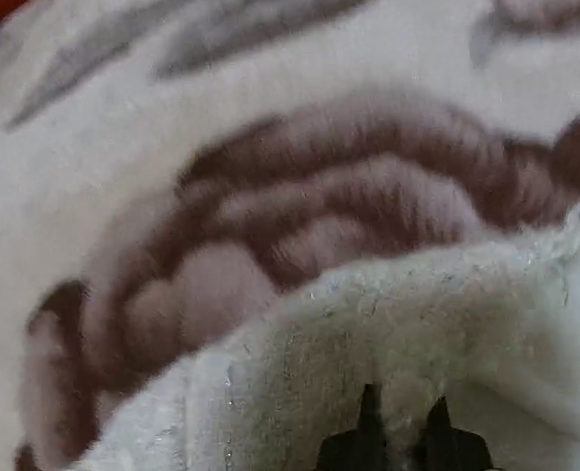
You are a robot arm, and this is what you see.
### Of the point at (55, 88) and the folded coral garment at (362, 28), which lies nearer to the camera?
not in the image

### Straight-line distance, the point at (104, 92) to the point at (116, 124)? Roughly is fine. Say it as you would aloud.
five centimetres

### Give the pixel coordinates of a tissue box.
can't see any tissue box

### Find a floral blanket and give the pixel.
(323, 45)

